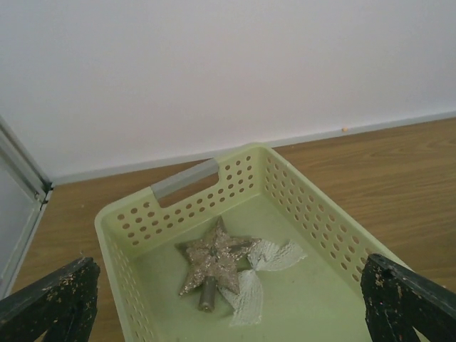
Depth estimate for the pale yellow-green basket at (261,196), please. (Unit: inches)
approx. 15.2 in
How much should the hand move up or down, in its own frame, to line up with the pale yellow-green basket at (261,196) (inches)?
down: 4.8 in
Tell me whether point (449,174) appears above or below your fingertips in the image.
above
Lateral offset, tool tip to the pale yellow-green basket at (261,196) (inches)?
right: 1.9 in
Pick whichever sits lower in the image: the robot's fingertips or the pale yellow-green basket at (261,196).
the robot's fingertips
